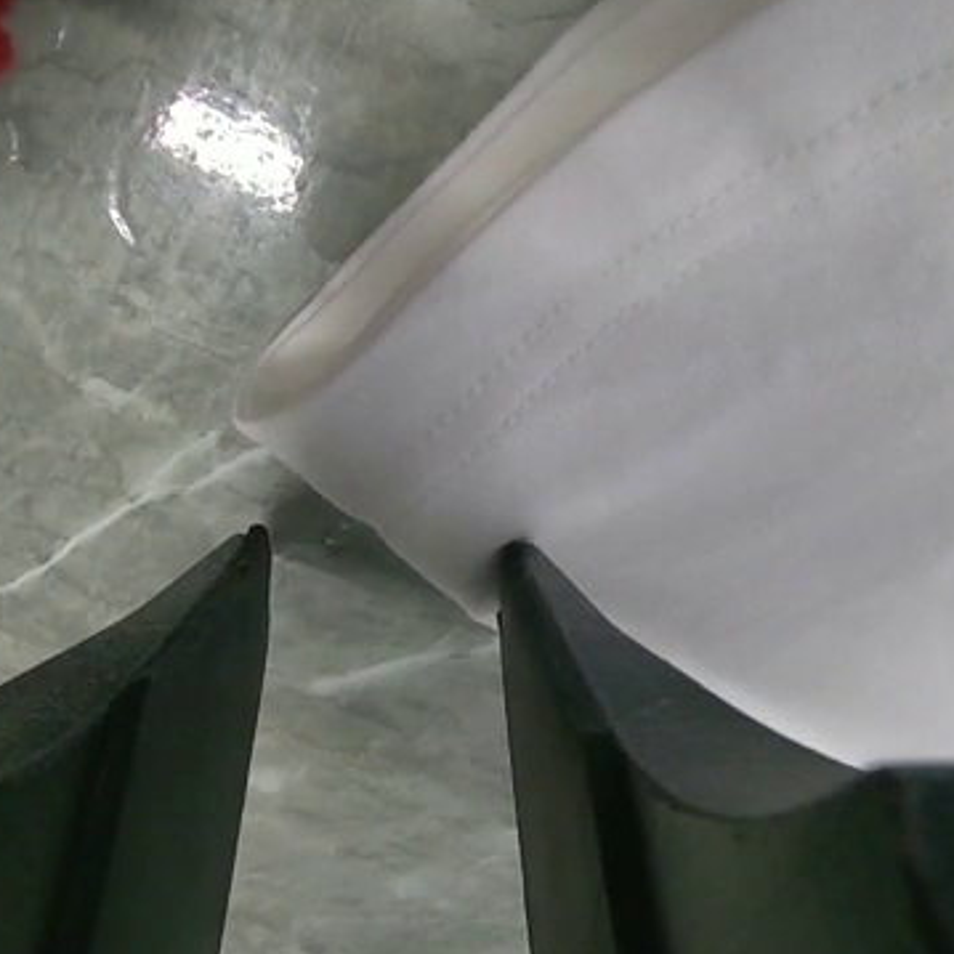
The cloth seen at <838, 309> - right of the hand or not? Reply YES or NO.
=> YES
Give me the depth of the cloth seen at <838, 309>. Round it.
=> 5 inches
